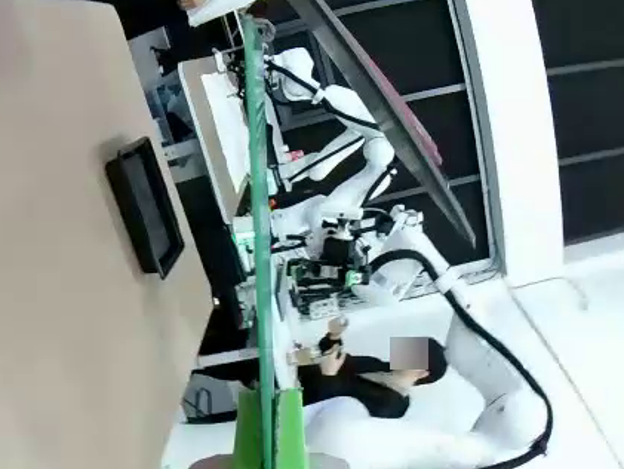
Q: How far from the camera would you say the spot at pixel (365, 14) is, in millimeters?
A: The camera is 4290 millimeters from the spot at pixel (365, 14).
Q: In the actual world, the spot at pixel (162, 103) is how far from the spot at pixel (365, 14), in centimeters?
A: The distance is about 270.9 centimeters.
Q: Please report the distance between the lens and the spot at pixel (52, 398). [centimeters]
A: Somewhere near 42.5 centimeters.
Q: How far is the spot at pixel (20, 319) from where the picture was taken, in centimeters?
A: 41.0 centimeters.
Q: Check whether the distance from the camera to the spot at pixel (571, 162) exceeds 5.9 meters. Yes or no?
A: no
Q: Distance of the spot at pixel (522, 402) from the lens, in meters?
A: I'd say 0.888 meters.
